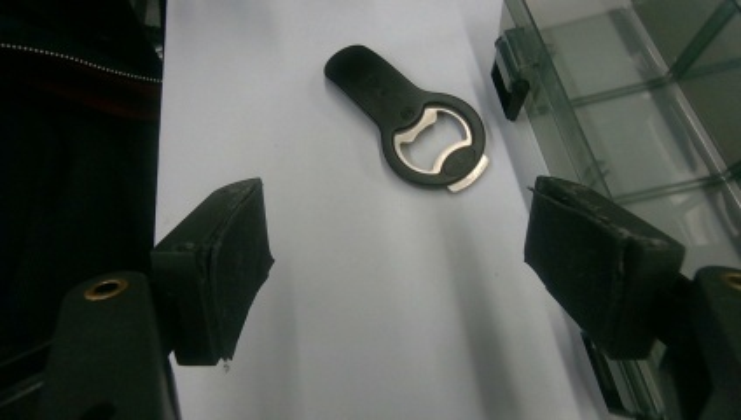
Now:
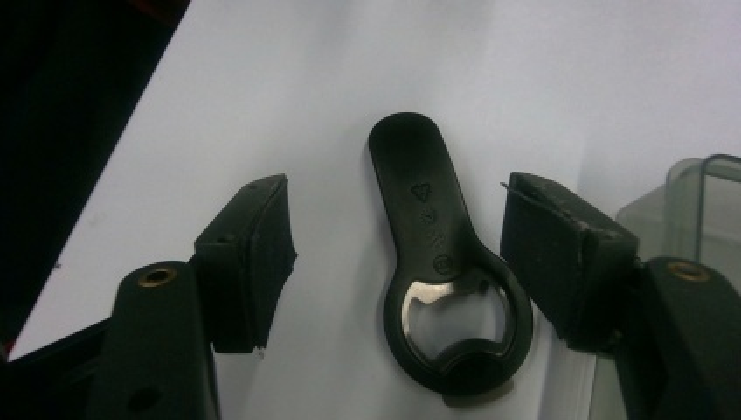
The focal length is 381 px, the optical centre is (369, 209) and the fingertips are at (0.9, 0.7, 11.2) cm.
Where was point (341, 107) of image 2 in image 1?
[299, 71]
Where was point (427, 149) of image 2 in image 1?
[365, 60]
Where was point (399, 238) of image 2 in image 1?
[372, 113]
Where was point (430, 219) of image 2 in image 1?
[386, 92]
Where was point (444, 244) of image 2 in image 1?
[402, 101]
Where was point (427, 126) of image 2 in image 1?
[360, 49]
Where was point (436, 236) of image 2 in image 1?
[394, 99]
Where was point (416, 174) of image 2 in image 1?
[365, 74]
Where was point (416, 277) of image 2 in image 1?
[394, 129]
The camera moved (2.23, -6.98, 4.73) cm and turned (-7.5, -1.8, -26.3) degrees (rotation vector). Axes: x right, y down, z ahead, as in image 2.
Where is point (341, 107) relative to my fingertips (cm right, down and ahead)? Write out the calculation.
Match in image 1: (299, 71)
Lens distortion: small
Corrected for the turn = (299, 71) rotated by (7.5, 1.8, 26.3) degrees = (391, -2)
Disparity in y = -2 - 107 = -109 px
Pixels from centre = -2 - 209 = -211 px
Depth = (focal length * move down - pixels from centre * move ahead) / disparity = (381 * (-6.98) - (-211) * 4.73) / (-109) = (-2659.38 - (-998.03)) / (-109) = -1661.35 / (-109) = 15.2 cm
Right of the camera = (x - centre x) * depth / focal length = (341 - 369) * 15.2 / 381 = -1.1 cm
Down from the camera = (y - centre y) * depth / focal length = (107 - 209) * 15.2 / 381 = -4.1 cm
From the fingertips = (right, down, depth) - fingertips = (-1.1, -4.1, 15.2) - (0.9, 0.7, 11.2) = (-2.0, -4.8, 4.0) cm
Would the fingertips close on that exact spot? no
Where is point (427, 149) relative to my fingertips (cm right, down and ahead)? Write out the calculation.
Match in image 1: (365, 60)
Lens distortion: small
Corrected for the turn = (365, 60) rotated by (7.5, 1.8, 26.3) degrees = (459, 18)
Disparity in y = 18 - 149 = -131 px
Pixels from centre = 18 - 209 = -191 px
Depth = (focal length * move down - pixels from centre * move ahead) / disparity = (381 * (-6.98) - (-191) * 4.73) / (-131) = (-2659.38 - (-903.43)) / (-131) = -1755.95 / (-131) = 13.4 cm
Right of the camera = (x - centre x) * depth / focal length = (427 - 369) * 13.4 / 381 = 2.0 cm
Down from the camera = (y - centre y) * depth / focal length = (149 - 209) * 13.4 / 381 = -2.1 cm
From the fingertips = (right, down, depth) - fingertips = (2.0, -2.1, 13.4) - (0.9, 0.7, 11.2) = (1.1, -2.8, 2.2) cm
Would the fingertips close on that exact spot? no
